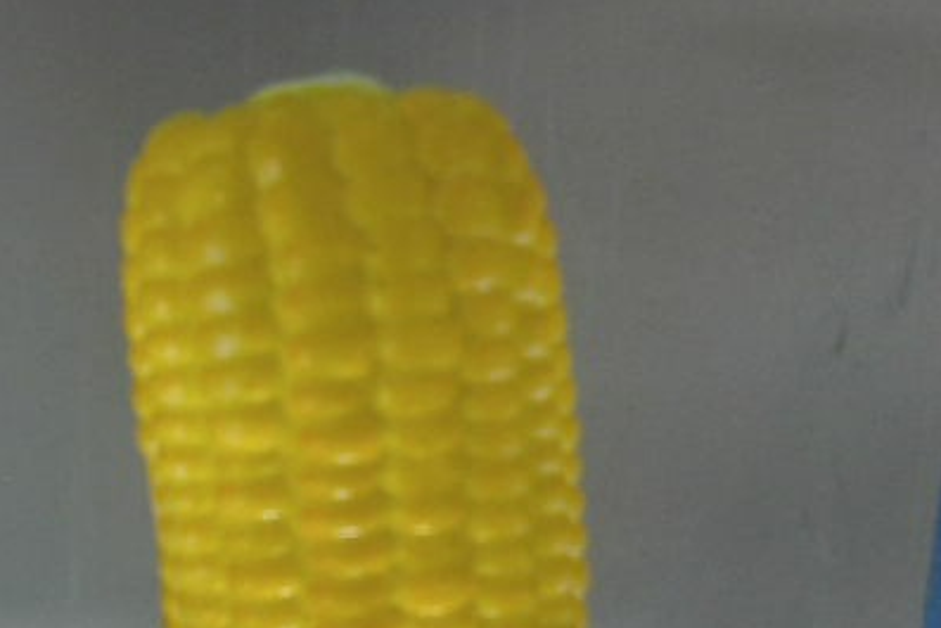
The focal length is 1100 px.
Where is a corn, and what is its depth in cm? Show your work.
Position in the image: (356, 387)
Edges: (163, 580), (582, 532)
Apparent size = √((582 − 163)² + (580 − 532)²) = 422 px
Real size ≈ 4.3 cm
Distance from the camera = focal length × real size / apparent size = 1100 × 4.3 / 422 = 11.2 cm
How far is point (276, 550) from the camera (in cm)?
10.6
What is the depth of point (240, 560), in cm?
10.6
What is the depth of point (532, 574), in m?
0.109
